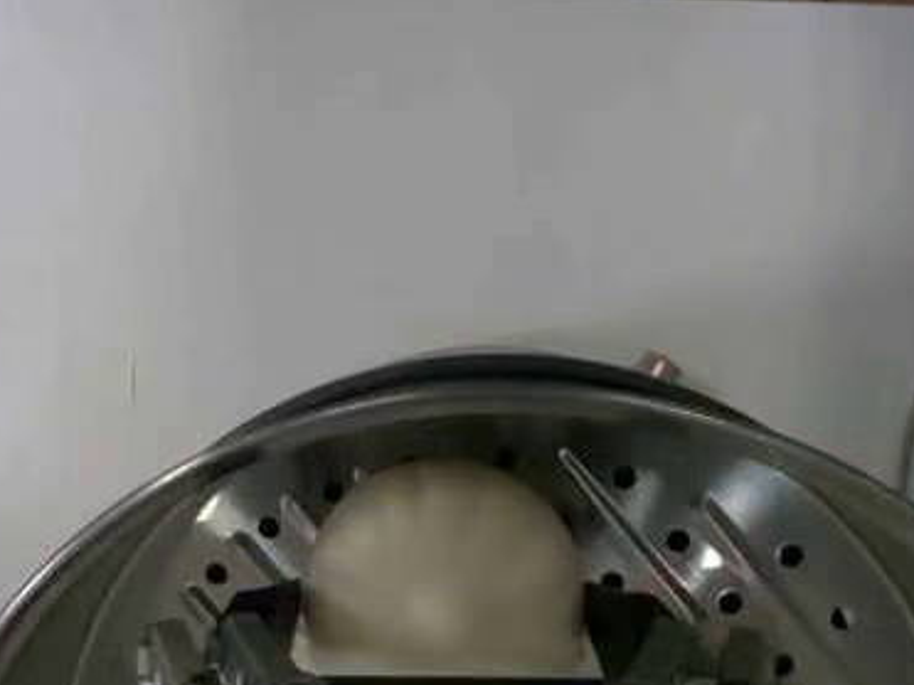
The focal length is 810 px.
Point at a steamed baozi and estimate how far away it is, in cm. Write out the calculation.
Location: (439, 563)
Edge pixels: (306, 569), (582, 569)
Apparent span = 582 - 306 = 276 px
Physical span ~ 8.1 cm
Distance from the camera = focal length * physical span / apparent span = 810 * 8.1 / 276 = 23.8 cm
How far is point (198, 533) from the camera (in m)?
0.24
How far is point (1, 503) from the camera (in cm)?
41.1
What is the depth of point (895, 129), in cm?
36.0
